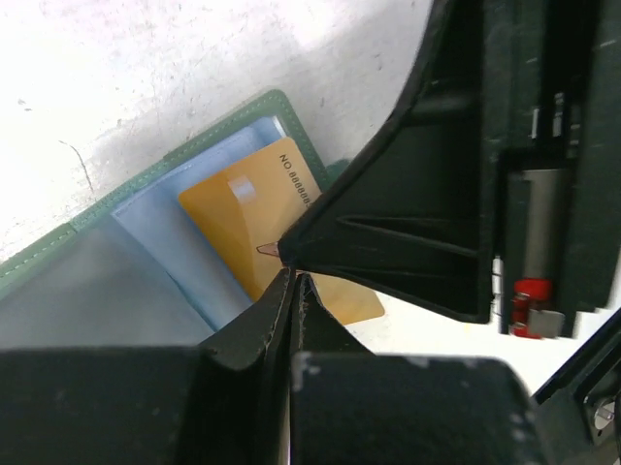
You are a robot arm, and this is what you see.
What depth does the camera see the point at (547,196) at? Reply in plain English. Somewhere near 8.1 centimeters.
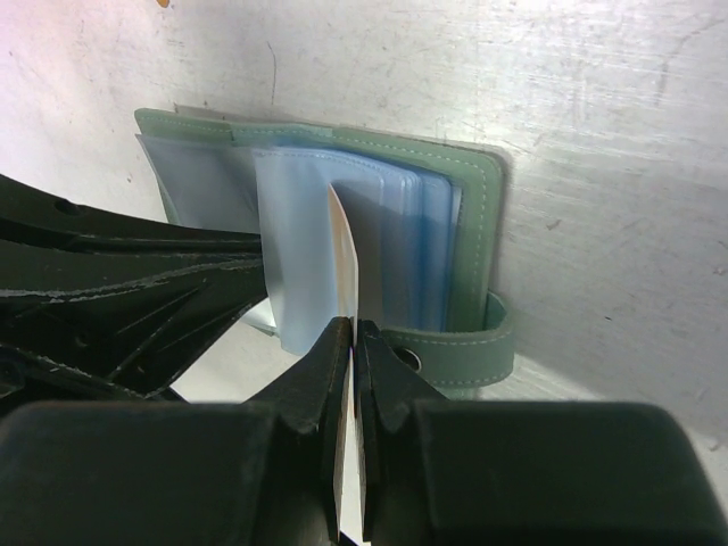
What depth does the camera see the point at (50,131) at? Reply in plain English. Somewhere near 30.3 centimeters.
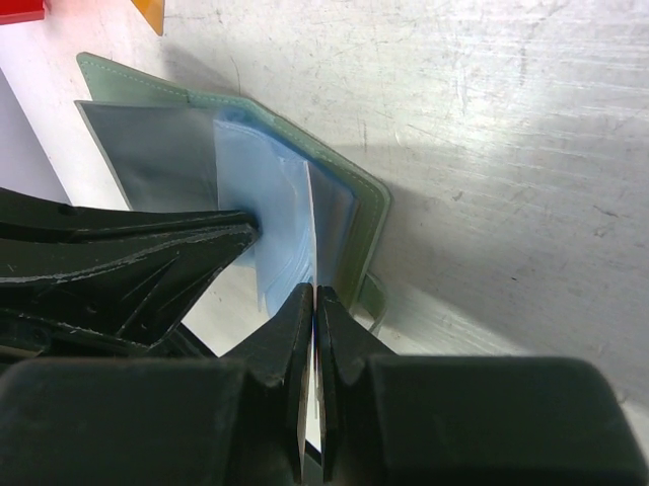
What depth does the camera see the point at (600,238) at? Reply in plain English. Somewhere near 9.3 centimeters.
